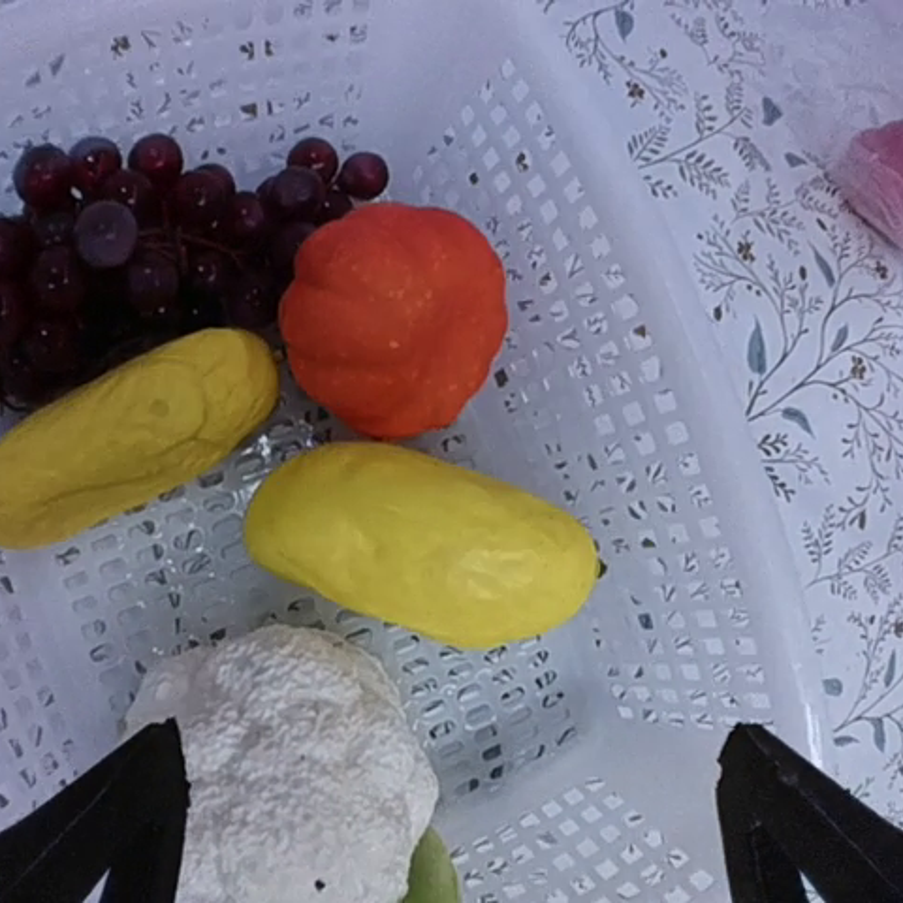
- Would nudging the camera leftward bring the white cauliflower at (313, 781) closer to the middle of the view?
- yes
- Suppose the white cauliflower at (313, 781) gets flicked horizontally so it leaves the picture as soon as possible. Does it go left or right?
- left
